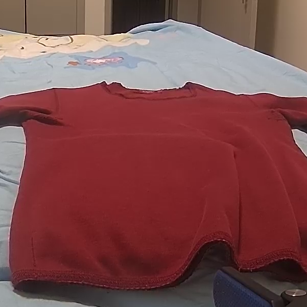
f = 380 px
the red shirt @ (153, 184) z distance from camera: 38.4 centimeters
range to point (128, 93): 73.4 centimeters
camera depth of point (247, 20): 254.1 centimeters
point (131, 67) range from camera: 102.5 centimeters
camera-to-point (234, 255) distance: 30.6 centimeters
